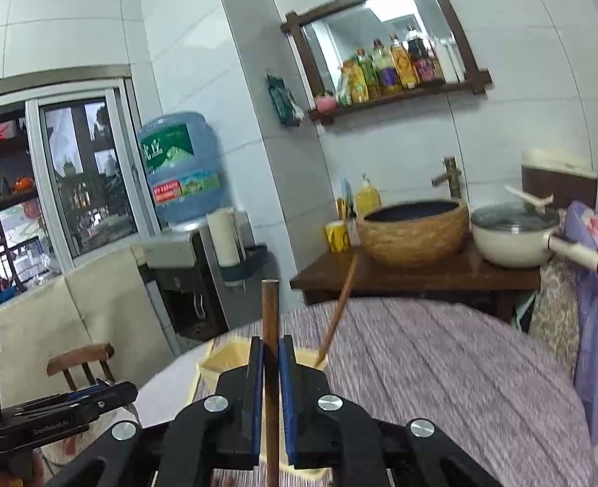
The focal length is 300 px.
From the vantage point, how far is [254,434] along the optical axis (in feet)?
0.21

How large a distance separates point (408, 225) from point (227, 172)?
676mm

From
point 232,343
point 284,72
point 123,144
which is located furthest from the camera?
point 284,72

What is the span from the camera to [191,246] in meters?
0.88

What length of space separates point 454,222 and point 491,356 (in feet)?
1.52

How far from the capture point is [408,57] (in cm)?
89.7

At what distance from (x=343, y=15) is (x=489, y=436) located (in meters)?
1.44

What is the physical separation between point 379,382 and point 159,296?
38.07 inches

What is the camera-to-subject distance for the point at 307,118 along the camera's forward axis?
1.22m

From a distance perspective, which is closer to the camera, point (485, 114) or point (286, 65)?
point (485, 114)

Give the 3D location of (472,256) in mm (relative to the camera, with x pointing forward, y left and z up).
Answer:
(801, -529, -28)

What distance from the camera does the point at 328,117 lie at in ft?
3.88

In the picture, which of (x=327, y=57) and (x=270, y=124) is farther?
(x=327, y=57)

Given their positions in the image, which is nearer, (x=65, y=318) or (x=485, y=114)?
(x=65, y=318)

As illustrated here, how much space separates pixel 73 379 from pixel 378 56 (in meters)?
1.60

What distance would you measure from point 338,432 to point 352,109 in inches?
47.63

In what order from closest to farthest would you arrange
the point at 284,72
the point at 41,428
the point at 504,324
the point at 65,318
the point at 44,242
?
the point at 41,428 < the point at 504,324 < the point at 65,318 < the point at 44,242 < the point at 284,72

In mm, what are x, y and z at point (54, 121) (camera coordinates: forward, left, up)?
(798, 921, 509)

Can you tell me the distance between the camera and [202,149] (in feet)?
3.17

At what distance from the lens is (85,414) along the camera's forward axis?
0.14 meters

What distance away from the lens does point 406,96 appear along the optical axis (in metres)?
0.97

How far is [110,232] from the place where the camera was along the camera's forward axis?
101.4cm

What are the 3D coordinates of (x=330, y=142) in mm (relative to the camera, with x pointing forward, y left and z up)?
(1268, -144, 445)
